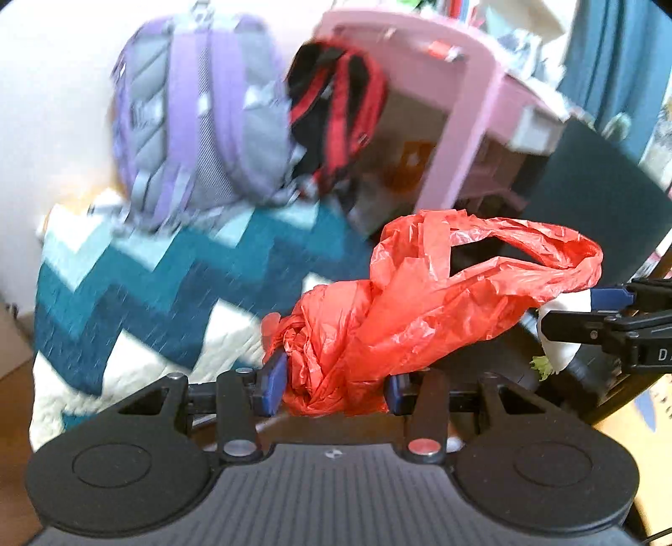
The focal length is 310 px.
<question>What's the depth of the crumpled red plastic bag at (420, 310) in this frame? Reply in plain English.</question>
<answer>That's 9.9 cm.</answer>
<question>What's the 3D distance the point at (411, 56) to the crumpled red plastic bag at (420, 310)? Reply in plain English.</question>
<answer>About 54.4 cm apart.</answer>
<question>Could you estimate how far the point at (211, 399) is from the camera? Reply in plain English.</question>
<answer>Looks like 9.0 cm.</answer>
<question>which one is more distant the point at (411, 56) or the point at (371, 334)
Reply in plain English.</question>
<answer>The point at (411, 56) sits farther back.</answer>
<question>How far is the point at (395, 298) from where the picture was taken? Reply in plain English.</question>
<answer>It's 10.2 cm away.</answer>
<question>Estimate the camera's range to the point at (189, 26). Reply in plain English.</question>
<answer>The camera is 37.3 cm from the point at (189, 26).</answer>
<question>What's the camera depth reading for the point at (593, 326)? Reply in plain English.</question>
<answer>Roughly 17.9 cm.</answer>
